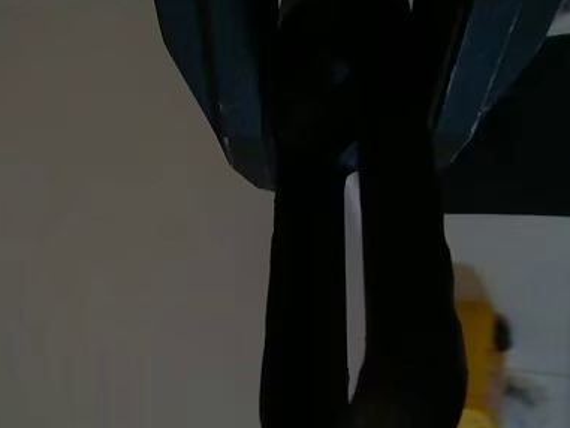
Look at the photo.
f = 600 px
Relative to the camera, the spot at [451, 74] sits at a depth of 3 inches.
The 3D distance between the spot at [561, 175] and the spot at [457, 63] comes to 39 inches.
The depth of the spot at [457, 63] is 3 inches.
